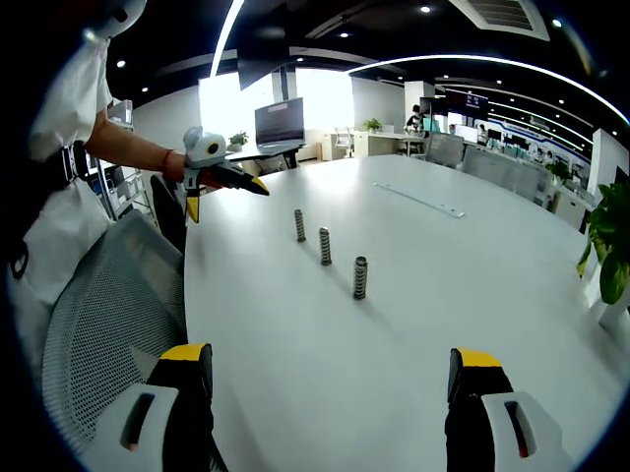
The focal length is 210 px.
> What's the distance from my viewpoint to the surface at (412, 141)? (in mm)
About 3142 millimeters.
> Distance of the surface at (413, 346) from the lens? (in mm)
About 189 millimeters.
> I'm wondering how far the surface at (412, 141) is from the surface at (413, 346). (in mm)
About 3895 millimeters.
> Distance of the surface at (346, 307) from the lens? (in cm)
About 24.3 centimeters.
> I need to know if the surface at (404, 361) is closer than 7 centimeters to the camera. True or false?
False.
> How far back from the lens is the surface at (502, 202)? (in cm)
About 52.2 centimeters.
